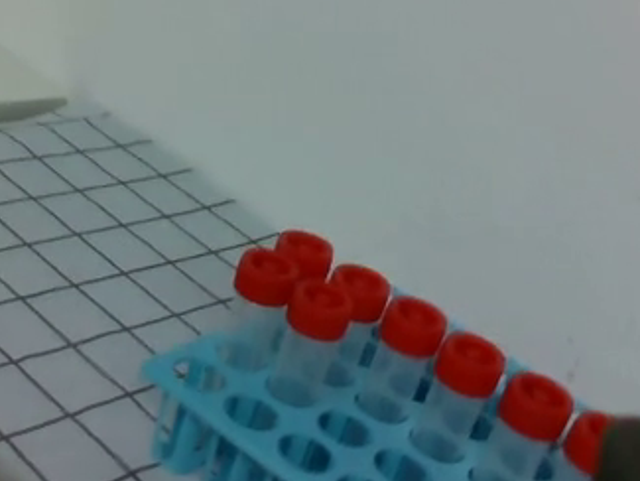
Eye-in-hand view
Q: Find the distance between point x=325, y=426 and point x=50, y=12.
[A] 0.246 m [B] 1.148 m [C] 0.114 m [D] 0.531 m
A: [D]
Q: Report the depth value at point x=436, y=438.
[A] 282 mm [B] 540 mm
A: [B]
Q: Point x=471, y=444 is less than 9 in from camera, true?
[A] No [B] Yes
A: [A]
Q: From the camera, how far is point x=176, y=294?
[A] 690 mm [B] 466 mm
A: [A]
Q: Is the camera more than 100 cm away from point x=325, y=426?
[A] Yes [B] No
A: [B]
